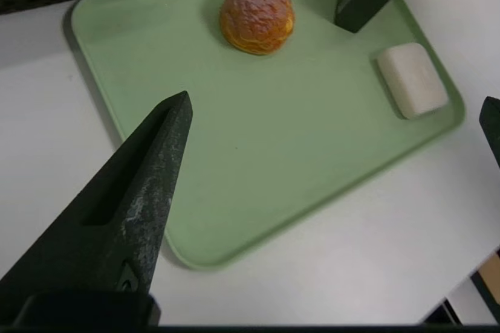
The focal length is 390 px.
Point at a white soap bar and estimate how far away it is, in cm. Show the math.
Pixel: (409, 71)
Opposite edges: (396, 46), (428, 111)
Apparent size = sqrt((428 - 396)^2 + (111 - 46)^2) = 72 px
True size: about 8.3 cm
Depth = focal length * true size / apparent size = 390 * 8.3 / 72 = 45.0 cm
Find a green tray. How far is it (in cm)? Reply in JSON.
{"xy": [301, 129], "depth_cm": 39.1}
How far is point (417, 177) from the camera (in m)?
0.427
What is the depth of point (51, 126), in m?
0.307
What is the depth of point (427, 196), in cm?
42.3
